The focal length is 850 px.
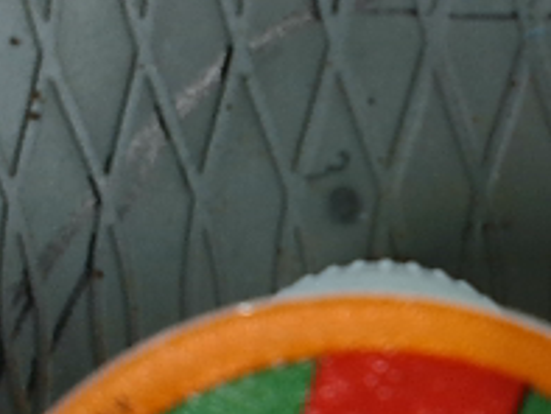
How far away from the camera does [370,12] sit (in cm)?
8.7

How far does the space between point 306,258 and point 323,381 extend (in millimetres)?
44

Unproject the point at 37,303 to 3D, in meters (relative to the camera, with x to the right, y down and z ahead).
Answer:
(-0.026, 0.010, 0.097)

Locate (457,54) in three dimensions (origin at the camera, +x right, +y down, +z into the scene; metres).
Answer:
(0.019, -0.016, 0.086)

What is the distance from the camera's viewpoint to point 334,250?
0.300 feet

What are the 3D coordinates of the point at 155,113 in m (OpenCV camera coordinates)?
(-0.013, -0.010, 0.092)

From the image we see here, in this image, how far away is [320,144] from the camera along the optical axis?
90 mm

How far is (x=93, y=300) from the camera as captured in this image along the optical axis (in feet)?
0.32

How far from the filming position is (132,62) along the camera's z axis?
9.1 centimetres

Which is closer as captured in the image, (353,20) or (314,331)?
(314,331)

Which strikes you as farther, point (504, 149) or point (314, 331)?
point (504, 149)

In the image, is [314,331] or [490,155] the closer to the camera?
[314,331]

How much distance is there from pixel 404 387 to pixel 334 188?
1.74 inches

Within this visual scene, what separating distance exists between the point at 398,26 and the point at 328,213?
0.82 inches

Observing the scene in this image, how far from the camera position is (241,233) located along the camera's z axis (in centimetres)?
9.3

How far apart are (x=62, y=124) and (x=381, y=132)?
3.4 centimetres

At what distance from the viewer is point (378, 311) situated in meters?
0.05

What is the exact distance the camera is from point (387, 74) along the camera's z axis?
0.09m

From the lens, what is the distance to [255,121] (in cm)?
9.0

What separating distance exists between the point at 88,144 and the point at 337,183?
0.088ft

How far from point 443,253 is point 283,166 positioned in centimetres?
1.9
